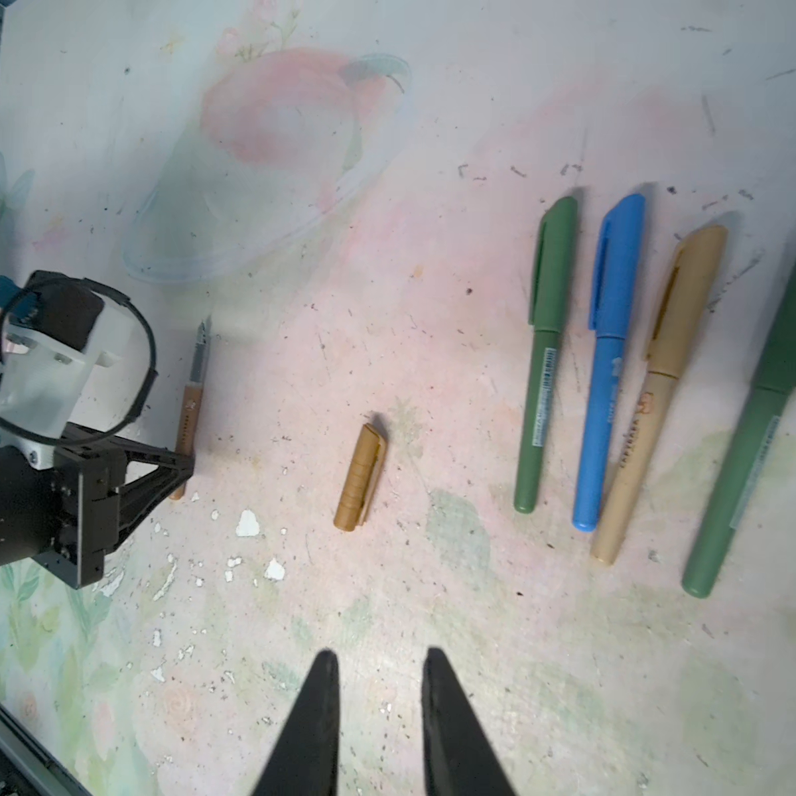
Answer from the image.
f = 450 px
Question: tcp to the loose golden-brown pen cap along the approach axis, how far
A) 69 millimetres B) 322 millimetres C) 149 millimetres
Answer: C) 149 millimetres

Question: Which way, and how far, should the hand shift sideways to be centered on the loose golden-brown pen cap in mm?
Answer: Left 7 millimetres

